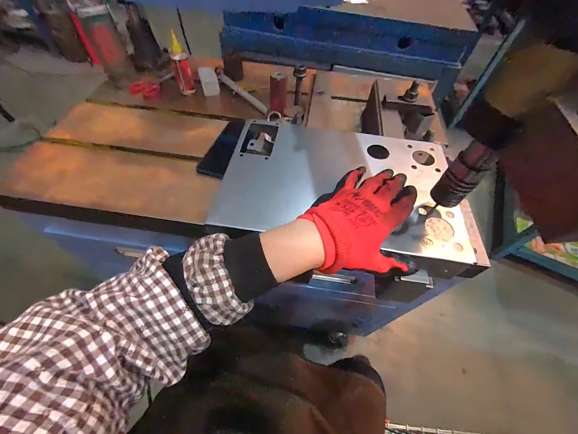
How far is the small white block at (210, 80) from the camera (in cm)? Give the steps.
Opposite edges: (204, 66), (213, 96)
Actual span parallel to the image plane ≈ 8.3 cm
Span in the image = sqrt((213 - 204)^2 + (96 - 66)^2) = 31 px
Focal length ≈ 250 px
Distance from the camera = focal length * actual span / span in the image = 250 * 8.3 / 31 = 66.9 cm
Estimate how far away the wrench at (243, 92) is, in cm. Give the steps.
Opposite edges: (214, 70), (278, 119)
Actual span parallel to the image plane ≈ 20.7 cm
Span in the image = sqrt((278 - 214)^2 + (119 - 70)^2) = 81 px
Distance from the camera = focal length * actual span / span in the image = 250 * 20.7 / 81 = 63.9 cm
